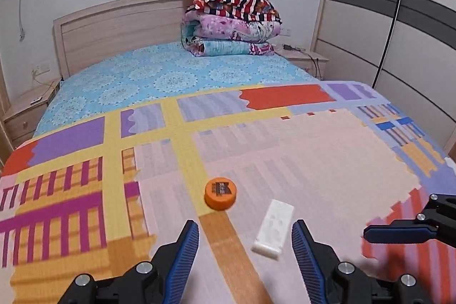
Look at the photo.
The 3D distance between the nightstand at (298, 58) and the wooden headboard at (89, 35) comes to 171.4 cm.
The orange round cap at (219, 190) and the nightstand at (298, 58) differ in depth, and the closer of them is the orange round cap.
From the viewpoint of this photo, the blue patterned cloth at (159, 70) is 107.2 cm away.
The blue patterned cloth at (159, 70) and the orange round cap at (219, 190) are 114.8 cm apart.
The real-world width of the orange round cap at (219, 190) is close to 2.8 cm.
